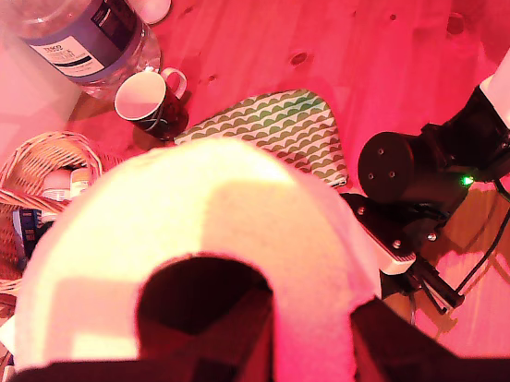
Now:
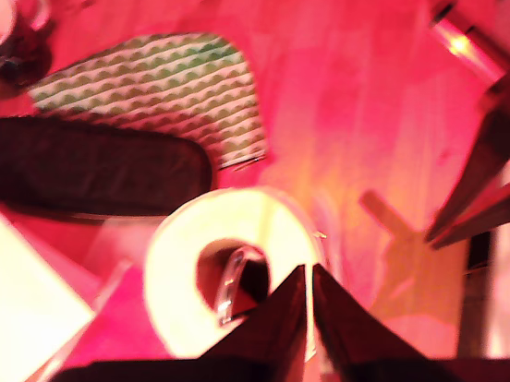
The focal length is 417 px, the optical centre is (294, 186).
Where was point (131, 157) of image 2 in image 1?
hidden
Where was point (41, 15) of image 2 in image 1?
[181, 88]
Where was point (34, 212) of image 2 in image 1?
hidden
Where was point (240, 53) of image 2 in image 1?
[326, 102]
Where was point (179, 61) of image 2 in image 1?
[280, 112]
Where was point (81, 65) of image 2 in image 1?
[209, 121]
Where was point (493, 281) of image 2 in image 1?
out of view
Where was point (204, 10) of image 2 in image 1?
[298, 74]
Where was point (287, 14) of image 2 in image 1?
[363, 70]
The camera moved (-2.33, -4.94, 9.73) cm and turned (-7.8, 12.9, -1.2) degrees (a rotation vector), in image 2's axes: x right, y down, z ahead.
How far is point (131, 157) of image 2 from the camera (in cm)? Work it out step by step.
Match in image 1: hidden, so can't triangulate
Estimated depth ≈ 40.0 cm
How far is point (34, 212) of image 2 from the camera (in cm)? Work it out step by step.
Match in image 1: hidden, so can't triangulate
Estimated depth ≈ 43.8 cm
